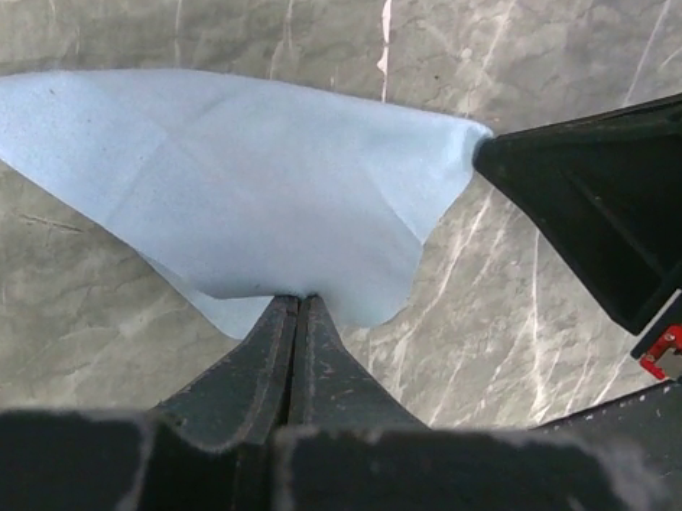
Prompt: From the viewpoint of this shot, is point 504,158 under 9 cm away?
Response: No

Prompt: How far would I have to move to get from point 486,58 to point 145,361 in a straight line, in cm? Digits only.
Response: 15.4

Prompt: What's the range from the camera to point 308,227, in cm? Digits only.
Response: 18.9

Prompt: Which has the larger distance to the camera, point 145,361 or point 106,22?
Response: point 145,361

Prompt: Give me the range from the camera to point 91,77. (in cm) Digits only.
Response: 15.5

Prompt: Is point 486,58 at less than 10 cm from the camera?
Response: No

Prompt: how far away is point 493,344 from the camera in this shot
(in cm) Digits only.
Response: 27.1

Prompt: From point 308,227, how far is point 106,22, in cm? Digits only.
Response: 7.9

